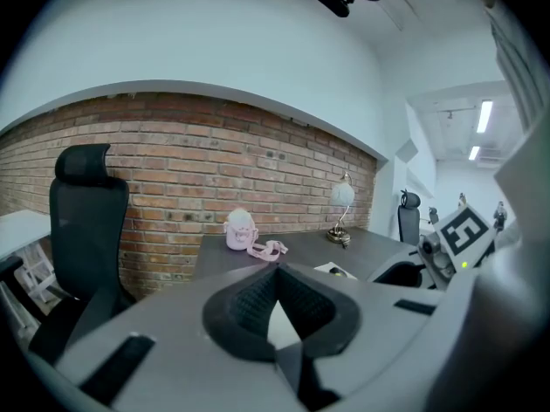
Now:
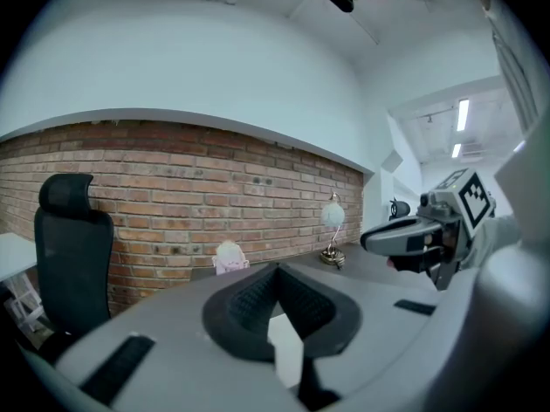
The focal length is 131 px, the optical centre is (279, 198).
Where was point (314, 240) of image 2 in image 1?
[322, 219]
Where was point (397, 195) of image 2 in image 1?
[409, 187]
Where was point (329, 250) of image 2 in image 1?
[336, 230]
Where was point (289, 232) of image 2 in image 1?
[298, 208]
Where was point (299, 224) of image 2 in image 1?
[309, 202]
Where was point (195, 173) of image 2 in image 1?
[210, 143]
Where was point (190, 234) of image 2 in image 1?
[203, 202]
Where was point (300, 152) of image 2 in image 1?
[315, 130]
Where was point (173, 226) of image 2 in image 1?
[187, 193]
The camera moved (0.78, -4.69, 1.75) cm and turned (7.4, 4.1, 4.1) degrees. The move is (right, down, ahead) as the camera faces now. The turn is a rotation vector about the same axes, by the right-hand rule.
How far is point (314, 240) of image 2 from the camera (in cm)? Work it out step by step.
In image 1: (322, 219)
Lens distortion: small
With the camera's turn undone = (322, 219) rotated by (-7.4, -4.1, -4.1) degrees = (315, 233)
Shift in y = 233 - 240 = -7 px, too small to triangulate
Depth ≈ 86.8 cm
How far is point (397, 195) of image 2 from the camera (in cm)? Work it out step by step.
In image 1: (409, 187)
Lens distortion: too large to triangulate
Depth ≈ 188.8 cm
